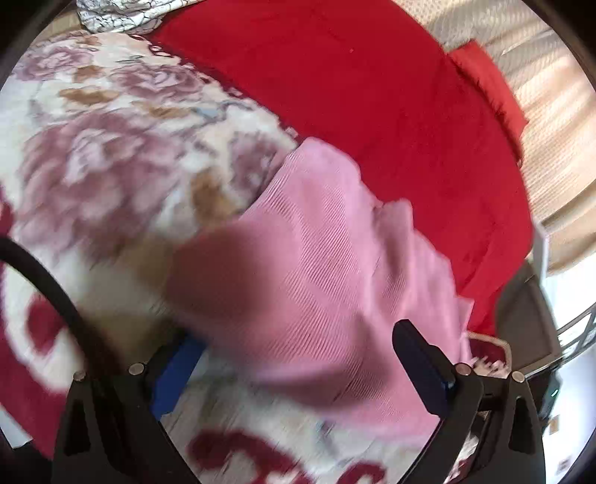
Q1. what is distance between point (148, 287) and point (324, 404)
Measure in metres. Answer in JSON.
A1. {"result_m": 0.103}

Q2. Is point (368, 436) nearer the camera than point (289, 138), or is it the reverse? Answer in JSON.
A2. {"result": "point (368, 436)"}

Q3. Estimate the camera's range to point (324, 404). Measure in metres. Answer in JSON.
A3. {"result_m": 0.095}

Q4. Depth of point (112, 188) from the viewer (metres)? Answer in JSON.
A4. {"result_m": 0.093}

